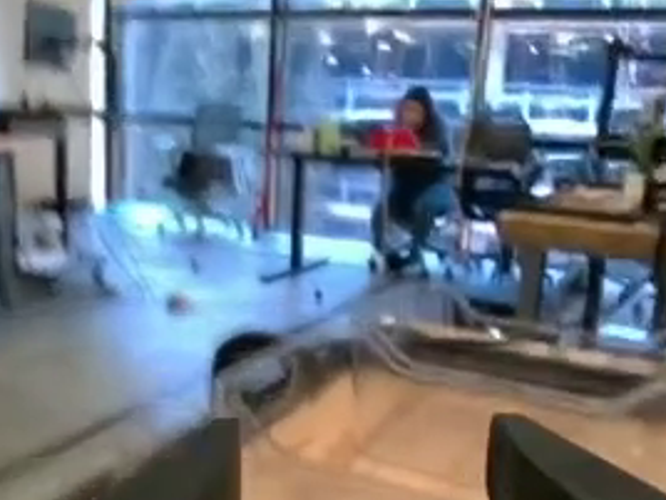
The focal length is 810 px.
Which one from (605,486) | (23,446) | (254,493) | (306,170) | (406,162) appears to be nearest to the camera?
(605,486)

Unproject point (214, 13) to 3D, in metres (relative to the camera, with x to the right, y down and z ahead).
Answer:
(-0.727, -1.436, 5.022)

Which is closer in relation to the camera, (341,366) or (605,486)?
(605,486)

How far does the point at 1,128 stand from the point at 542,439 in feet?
13.972

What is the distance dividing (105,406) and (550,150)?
2.189 metres

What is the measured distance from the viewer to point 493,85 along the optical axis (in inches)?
171.31

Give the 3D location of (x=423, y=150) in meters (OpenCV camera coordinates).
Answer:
(0.435, -0.475, 3.981)

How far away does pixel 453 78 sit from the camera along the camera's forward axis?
443.2cm

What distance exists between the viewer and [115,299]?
4.255 metres

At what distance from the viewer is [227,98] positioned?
16.575 ft

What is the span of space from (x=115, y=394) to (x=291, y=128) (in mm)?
2364

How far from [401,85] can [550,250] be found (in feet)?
8.805

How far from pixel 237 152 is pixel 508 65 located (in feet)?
5.633

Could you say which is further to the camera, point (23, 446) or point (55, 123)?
point (55, 123)

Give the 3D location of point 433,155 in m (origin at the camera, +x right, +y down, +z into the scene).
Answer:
(0.476, -0.445, 3.925)

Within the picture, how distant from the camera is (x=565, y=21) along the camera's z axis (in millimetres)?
4147

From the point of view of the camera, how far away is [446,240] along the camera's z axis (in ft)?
12.495

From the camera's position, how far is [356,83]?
15.349 feet

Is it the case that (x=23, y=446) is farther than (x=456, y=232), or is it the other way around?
(x=456, y=232)

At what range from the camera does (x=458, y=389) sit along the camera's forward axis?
29.90 inches

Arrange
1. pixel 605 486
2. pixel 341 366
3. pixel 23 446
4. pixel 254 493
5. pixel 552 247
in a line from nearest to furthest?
pixel 605 486 < pixel 254 493 < pixel 341 366 < pixel 552 247 < pixel 23 446

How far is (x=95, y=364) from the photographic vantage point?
326.6cm

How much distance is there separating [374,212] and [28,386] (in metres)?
2.091
